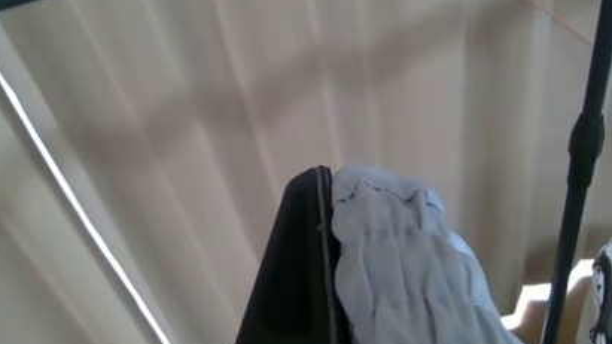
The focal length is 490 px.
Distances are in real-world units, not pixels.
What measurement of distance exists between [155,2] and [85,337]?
59.5cm

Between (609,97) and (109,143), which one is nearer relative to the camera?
(109,143)

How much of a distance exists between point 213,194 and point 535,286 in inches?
35.70

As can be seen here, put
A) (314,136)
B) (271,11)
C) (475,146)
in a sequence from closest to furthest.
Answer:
(271,11) → (314,136) → (475,146)

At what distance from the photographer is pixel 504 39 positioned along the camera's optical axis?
0.778 metres

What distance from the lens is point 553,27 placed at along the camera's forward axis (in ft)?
2.667

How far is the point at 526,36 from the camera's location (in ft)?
2.605

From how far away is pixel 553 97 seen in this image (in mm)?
893

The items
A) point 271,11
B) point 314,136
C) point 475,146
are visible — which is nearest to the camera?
point 271,11

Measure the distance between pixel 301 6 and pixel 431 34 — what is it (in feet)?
0.712

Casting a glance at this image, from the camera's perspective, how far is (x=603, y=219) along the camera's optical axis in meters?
1.170

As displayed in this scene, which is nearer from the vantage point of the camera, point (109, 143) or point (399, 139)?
point (109, 143)

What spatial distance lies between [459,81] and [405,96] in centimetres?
8.6

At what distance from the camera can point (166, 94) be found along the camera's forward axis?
0.624m

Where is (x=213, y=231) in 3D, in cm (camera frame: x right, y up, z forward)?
(-14.9, -9.6, 77.2)

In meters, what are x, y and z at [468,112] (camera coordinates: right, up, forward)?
(0.269, 0.099, 0.824)

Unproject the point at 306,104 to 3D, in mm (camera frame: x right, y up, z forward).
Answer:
(-2, 96, 708)

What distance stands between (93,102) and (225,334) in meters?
0.529

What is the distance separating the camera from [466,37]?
0.744m

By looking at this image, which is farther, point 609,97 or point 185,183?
point 609,97

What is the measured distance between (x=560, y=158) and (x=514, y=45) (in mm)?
321

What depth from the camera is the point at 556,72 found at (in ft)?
2.837

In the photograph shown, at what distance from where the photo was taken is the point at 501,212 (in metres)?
1.003
